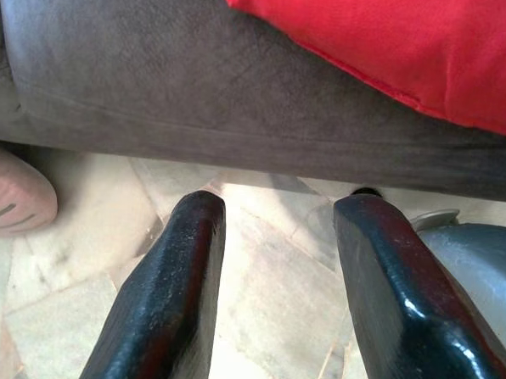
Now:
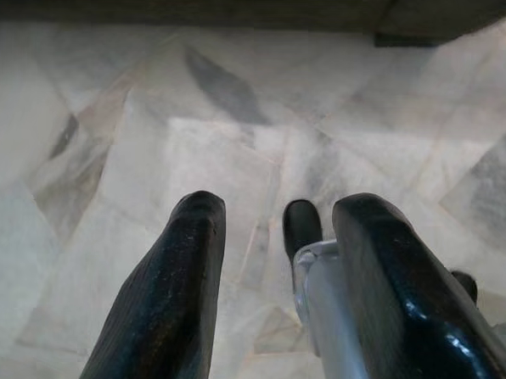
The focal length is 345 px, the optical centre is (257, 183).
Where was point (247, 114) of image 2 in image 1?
[329, 235]
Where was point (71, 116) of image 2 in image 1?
[157, 218]
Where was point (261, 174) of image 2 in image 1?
[340, 298]
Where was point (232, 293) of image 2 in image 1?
out of view
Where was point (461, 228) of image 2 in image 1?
out of view
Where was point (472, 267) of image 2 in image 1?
out of view
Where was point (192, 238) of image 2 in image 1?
on the gripper
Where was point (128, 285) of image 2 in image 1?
on the gripper
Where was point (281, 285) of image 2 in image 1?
out of view
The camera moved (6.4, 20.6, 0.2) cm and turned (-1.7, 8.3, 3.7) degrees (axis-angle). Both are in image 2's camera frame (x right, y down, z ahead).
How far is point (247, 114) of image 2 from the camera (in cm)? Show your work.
In image 1: (329, 235)
Lens distortion: small
Without the rotation = (329, 235) rotated by (1.7, -8.3, -3.7) degrees = (281, 221)
Disparity in y = 221 - 114 = 107 px
Pixels from centre = 221 - 183 = 38 px
Depth = (focal length * move down - pixels from centre * move ahead) / disparity = (345 * 20.6 - 38 * 0.2) / 107 = (7107 - 7.6) / 107 = 7099.4 / 107 = 66.3 cm
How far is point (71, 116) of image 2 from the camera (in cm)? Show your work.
In image 1: (157, 218)
Lens distortion: small
Without the rotation = (157, 218) rotated by (1.7, -8.3, -3.7) degrees = (103, 218)
Disparity in y = 218 - 116 = 102 px
Pixels from centre = 218 - 183 = 35 px
Depth = (focal length * move down - pixels from centre * move ahead) / disparity = (345 * 20.6 - 35 * 0.2) / 102 = (7107 - 7) / 102 = 7100 / 102 = 69.6 cm
